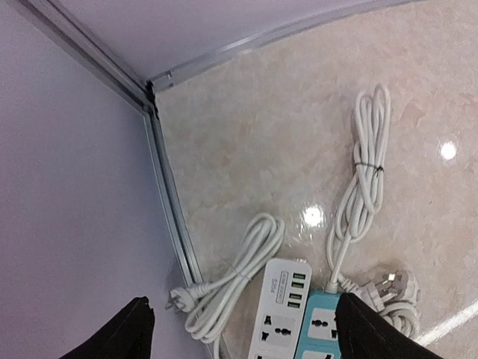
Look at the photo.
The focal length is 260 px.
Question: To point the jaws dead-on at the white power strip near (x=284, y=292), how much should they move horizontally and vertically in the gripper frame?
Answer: 4.6 cm right, 12.9 cm down

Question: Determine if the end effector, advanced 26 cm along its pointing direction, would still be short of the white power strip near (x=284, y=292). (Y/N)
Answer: N

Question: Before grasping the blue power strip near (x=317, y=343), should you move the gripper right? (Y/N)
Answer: Y

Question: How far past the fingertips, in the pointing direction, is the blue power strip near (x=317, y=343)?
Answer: Roughly 7.0 cm

